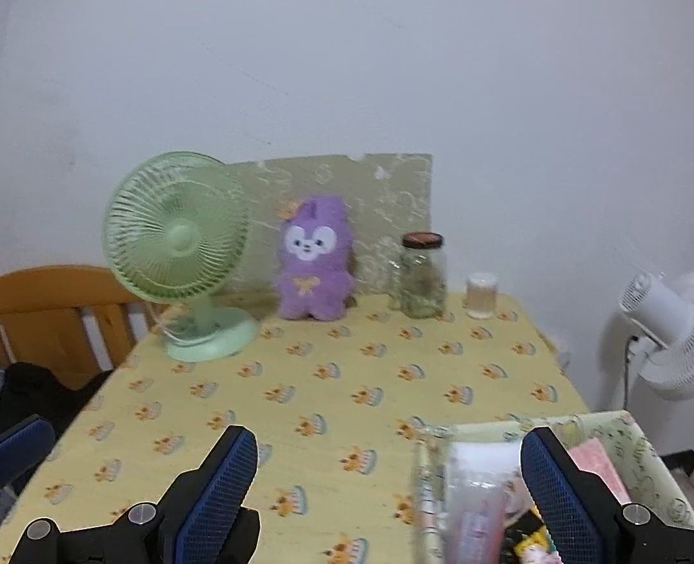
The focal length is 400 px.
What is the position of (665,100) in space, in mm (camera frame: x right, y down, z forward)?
(662, -422, 585)

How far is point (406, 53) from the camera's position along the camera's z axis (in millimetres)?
631

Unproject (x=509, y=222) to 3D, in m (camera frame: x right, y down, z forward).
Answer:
(0.314, -0.121, 0.726)

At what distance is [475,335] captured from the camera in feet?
2.026

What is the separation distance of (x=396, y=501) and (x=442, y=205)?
549 mm

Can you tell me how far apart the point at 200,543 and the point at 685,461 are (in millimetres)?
1614

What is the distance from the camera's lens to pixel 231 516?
85 millimetres

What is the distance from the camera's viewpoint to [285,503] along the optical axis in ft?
1.098

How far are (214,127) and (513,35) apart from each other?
58.6cm

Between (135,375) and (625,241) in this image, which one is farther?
(625,241)

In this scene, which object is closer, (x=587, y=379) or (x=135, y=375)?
(x=135, y=375)

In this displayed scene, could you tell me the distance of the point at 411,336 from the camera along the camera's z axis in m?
0.627

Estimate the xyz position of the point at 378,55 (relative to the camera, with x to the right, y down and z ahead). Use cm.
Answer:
(4.7, -41.3, 63.6)

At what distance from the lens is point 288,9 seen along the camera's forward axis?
2.000 ft

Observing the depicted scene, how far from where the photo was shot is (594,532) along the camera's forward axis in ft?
0.189

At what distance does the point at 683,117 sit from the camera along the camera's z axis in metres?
0.589

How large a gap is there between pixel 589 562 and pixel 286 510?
33.2cm

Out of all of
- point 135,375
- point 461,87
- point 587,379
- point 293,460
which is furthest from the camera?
point 587,379

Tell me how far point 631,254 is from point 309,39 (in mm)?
796

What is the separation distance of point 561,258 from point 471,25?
1.649 feet

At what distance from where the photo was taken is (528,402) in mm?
442

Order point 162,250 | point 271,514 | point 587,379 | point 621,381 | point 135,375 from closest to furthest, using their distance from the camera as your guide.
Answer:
1. point 271,514
2. point 162,250
3. point 135,375
4. point 621,381
5. point 587,379

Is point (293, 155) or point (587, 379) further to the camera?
point (587, 379)
